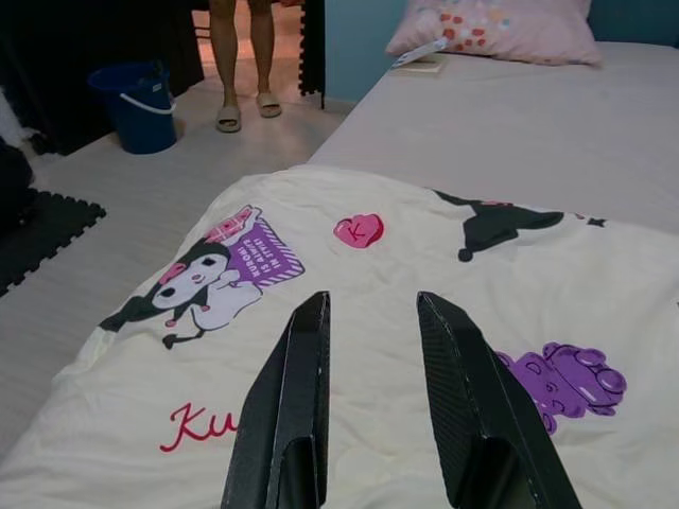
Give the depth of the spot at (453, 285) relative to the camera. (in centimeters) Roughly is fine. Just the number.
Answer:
52
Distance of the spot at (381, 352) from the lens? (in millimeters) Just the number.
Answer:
445
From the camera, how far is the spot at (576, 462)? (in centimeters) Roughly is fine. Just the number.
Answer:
36
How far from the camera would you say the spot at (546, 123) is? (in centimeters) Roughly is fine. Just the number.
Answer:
96
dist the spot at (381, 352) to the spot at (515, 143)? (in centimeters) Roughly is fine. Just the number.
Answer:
63
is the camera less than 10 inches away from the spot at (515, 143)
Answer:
No.
